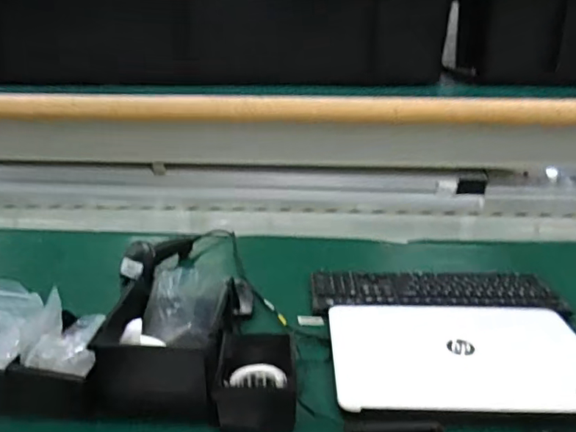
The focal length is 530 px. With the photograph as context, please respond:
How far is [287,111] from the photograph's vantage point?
383 millimetres

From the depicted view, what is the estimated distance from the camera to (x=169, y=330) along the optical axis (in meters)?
0.756

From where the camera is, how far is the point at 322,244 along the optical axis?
1686 mm

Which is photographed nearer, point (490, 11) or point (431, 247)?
point (490, 11)

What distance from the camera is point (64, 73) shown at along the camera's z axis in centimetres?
43.4

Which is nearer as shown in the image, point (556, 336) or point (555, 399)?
point (555, 399)

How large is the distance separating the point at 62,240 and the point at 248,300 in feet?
1.759

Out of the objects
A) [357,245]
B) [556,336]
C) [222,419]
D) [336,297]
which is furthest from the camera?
[357,245]

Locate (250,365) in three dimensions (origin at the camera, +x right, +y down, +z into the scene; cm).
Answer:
(-4.9, 19.8, 70.0)

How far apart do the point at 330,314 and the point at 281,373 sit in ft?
0.690

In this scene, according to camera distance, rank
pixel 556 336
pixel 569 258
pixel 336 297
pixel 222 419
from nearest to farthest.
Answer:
pixel 222 419 < pixel 556 336 < pixel 336 297 < pixel 569 258

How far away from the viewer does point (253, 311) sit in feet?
3.014

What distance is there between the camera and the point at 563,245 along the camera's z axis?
1184 mm

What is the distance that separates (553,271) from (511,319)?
0.347 m

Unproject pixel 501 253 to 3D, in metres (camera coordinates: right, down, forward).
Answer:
(0.495, 0.086, 1.243)

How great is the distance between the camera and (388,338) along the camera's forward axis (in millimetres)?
821

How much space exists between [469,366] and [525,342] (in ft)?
0.326

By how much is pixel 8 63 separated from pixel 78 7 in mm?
71

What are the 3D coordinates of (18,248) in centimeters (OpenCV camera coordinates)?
(-59.2, 7.2, 115.1)

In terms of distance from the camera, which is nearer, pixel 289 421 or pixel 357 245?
pixel 289 421

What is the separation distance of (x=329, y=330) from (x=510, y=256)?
589 mm

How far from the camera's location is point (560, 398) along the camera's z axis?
27.20 inches

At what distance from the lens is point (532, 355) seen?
762 mm
